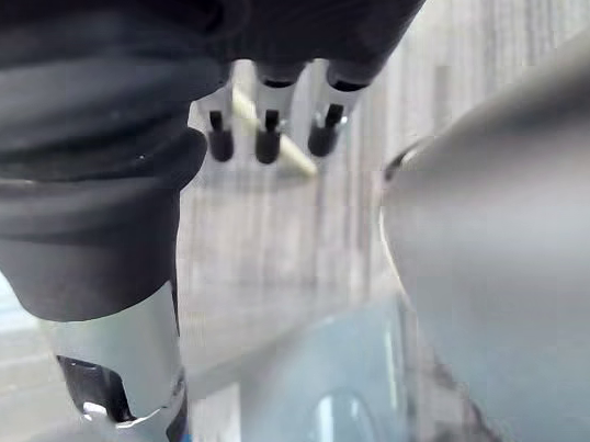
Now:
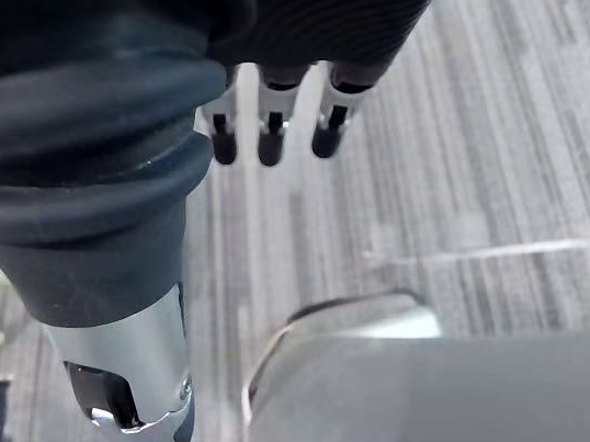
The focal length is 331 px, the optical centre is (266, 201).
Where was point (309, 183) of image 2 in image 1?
[462, 53]
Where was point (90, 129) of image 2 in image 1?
on the gripper
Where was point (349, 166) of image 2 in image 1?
[507, 35]
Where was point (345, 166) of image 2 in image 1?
[504, 35]
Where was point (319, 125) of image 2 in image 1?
on the gripper
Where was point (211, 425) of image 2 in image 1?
[350, 247]
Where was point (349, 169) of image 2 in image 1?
[507, 38]
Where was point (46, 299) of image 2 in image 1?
on the gripper
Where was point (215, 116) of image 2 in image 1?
on the gripper
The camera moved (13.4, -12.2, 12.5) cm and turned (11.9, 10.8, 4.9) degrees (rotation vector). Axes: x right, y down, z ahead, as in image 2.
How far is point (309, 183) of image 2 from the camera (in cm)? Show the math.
In image 1: (462, 53)
Lens distortion: small
Without the rotation = (462, 53) rotated by (-11.9, -10.8, -4.9) degrees = (367, 127)
Disparity in x = 367 − 309 = 58 px
Pixels from centre = 367 − 266 = 101 px
Depth = (focal length × move right − pixels from centre × move ahead) / disparity = (331 × 13.4 − 101 × 12.5) / 58 = (4435.4 − 1262.5) / 58 = 3172.9 / 58 = 54.7 cm
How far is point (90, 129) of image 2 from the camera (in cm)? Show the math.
In image 1: it moves with the camera, so can't triangulate
Depth by eye ≈ 4.7 cm
